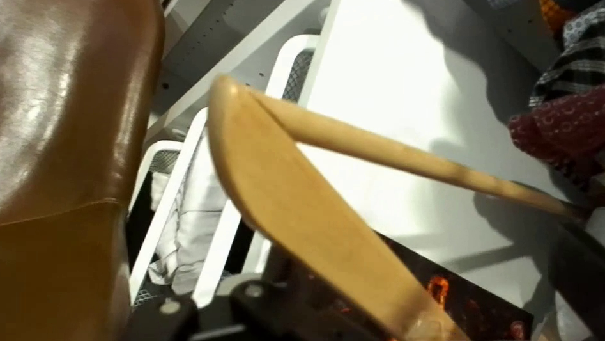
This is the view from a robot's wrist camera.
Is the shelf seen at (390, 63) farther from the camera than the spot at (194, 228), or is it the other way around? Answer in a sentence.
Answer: Of the shelf seen at (390, 63) and the spot at (194, 228), the camera is farther from the spot at (194, 228).
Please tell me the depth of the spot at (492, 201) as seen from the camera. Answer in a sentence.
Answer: The camera is separated from the spot at (492, 201) by 0.331 meters.
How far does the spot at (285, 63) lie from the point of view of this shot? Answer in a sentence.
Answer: The spot at (285, 63) lies at roughly 0.347 meters from the camera.
